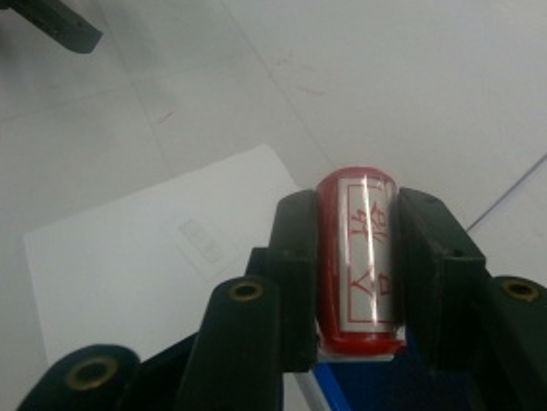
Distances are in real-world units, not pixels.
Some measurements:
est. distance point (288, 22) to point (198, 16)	7.2 centimeters
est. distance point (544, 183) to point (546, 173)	0.8 centimeters
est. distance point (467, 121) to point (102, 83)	25.5 centimeters
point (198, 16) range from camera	34.1 centimeters
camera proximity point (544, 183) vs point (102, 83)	point (544, 183)
